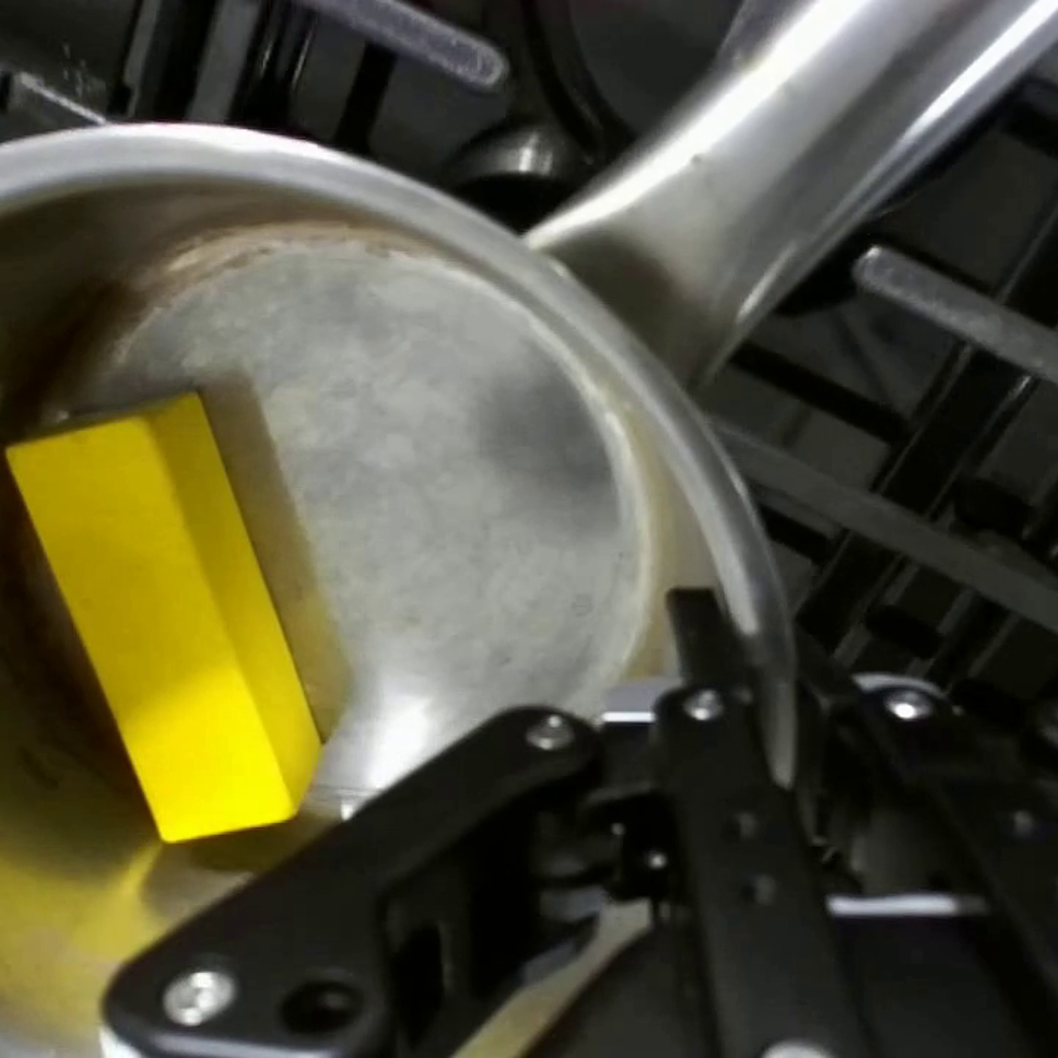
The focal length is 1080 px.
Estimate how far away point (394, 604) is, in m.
0.23
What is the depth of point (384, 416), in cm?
21.4
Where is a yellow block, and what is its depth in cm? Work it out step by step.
Location: (162, 616)
Endpoints: (101, 421), (246, 829)
Apparent size = √((246 - 101)² + (829 - 421)²) = 433 px
Actual size ≈ 8.4 cm
Depth = focal length × actual size / apparent size = 1080 × 8.4 / 433 = 21.0 cm
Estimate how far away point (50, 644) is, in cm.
22.8
